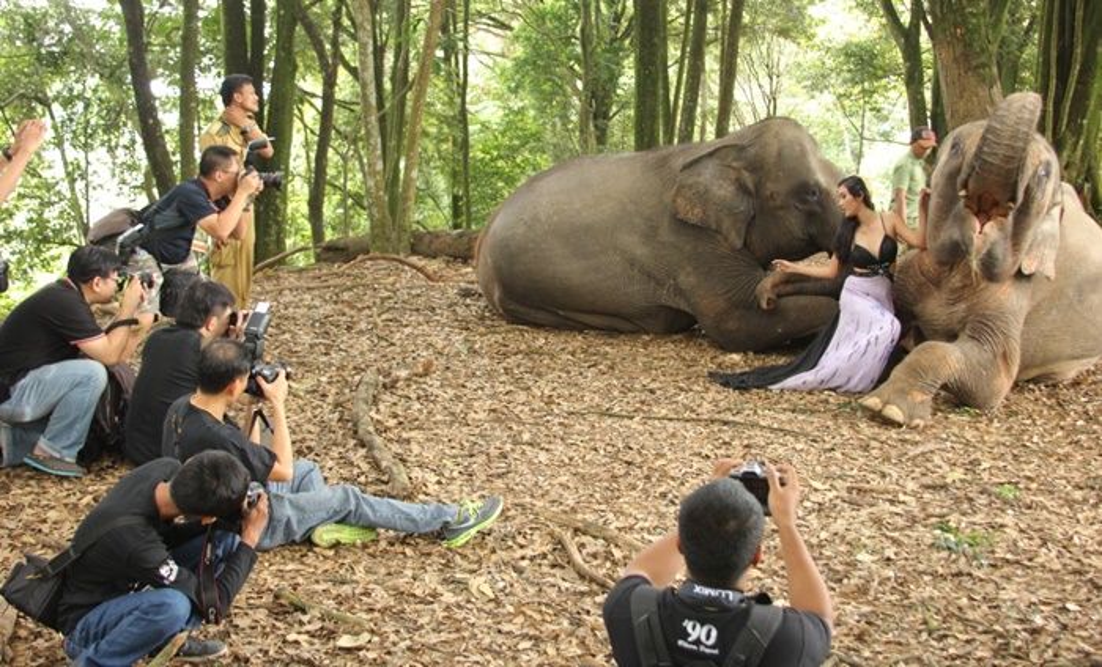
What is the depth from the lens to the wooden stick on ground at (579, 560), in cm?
528.1
